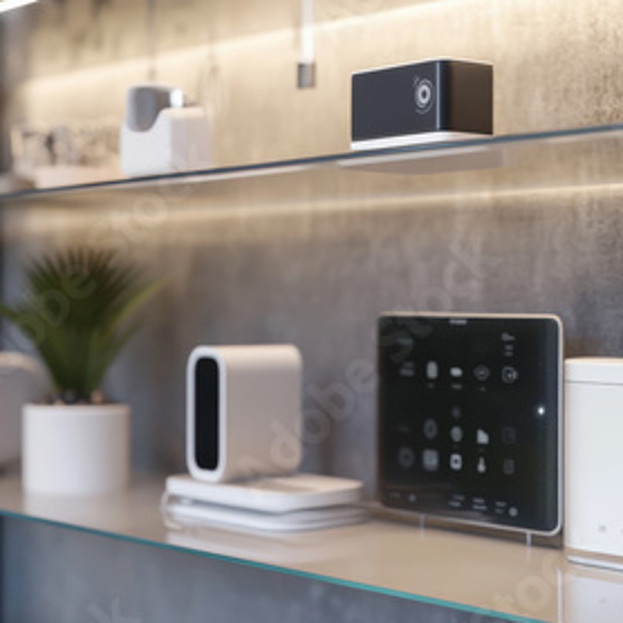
Camera distance of the black device on shelf at (471,417)? In m, please.
Around 1.86 m.
Estimate the distance from the camera to the white plant pot at (75,449). In m, please.
Looks like 2.16 m.
Measure the straight-line distance from the potted plant at (75,366) to the black device on shelf at (471,417). In m, please.
Around 0.55 m, point to point.
